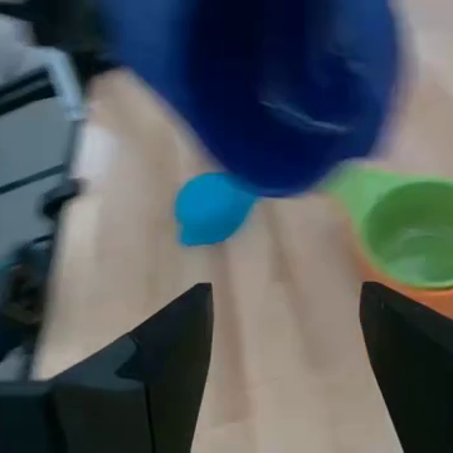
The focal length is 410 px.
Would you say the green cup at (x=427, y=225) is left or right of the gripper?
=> I'm going with right.
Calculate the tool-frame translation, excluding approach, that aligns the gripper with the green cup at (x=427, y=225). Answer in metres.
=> Move 0.114 metres right and 0.040 metres down.
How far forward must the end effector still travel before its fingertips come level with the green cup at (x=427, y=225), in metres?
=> Around 0.168 metres to go.
